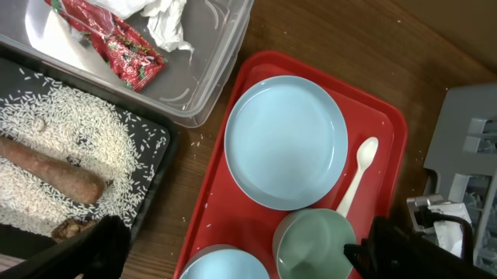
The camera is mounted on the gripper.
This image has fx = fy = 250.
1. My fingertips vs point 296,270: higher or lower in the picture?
higher
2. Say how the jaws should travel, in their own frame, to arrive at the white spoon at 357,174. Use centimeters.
16.8 cm to the right; 14.8 cm down; 25.6 cm forward
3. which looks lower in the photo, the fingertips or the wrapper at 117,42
the fingertips
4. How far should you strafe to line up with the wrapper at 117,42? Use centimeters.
15.0 cm to the left
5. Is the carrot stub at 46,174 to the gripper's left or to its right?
left
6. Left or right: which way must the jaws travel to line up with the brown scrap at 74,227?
left
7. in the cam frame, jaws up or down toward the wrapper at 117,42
up
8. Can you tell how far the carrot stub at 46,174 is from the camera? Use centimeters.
about 26.0 cm
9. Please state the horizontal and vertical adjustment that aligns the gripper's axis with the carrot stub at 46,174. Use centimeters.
21.1 cm to the left; 7.5 cm down
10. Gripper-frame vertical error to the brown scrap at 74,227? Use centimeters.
14.1 cm down
